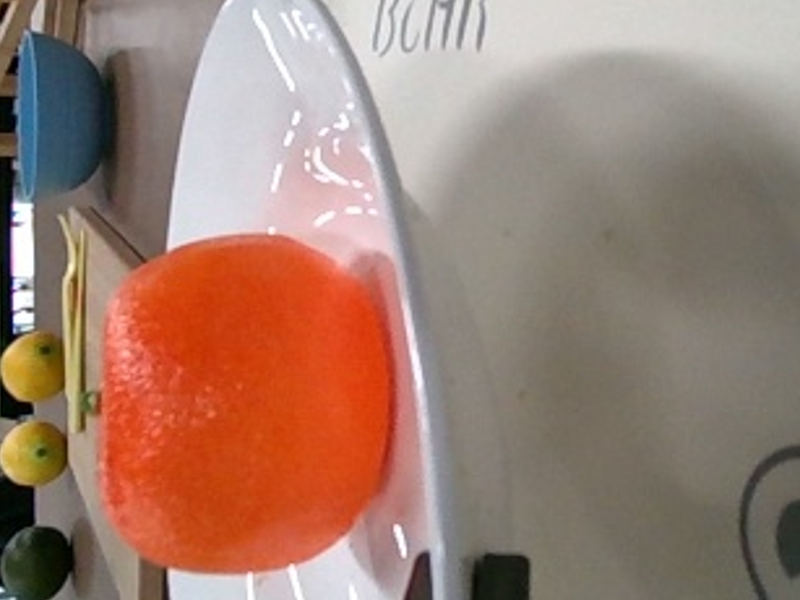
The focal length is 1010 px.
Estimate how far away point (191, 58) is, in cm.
55.8
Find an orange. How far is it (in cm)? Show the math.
Position in the image: (243, 343)
Edge pixels: (246, 236), (246, 570)
Size in pixels = 570 - 236 = 334 px
Actual size ~ 6.8 cm
Depth = focal length * actual size / size in pixels = 1010 * 6.8 / 334 = 20.6 cm
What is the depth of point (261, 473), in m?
0.199
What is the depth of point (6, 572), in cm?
102.1
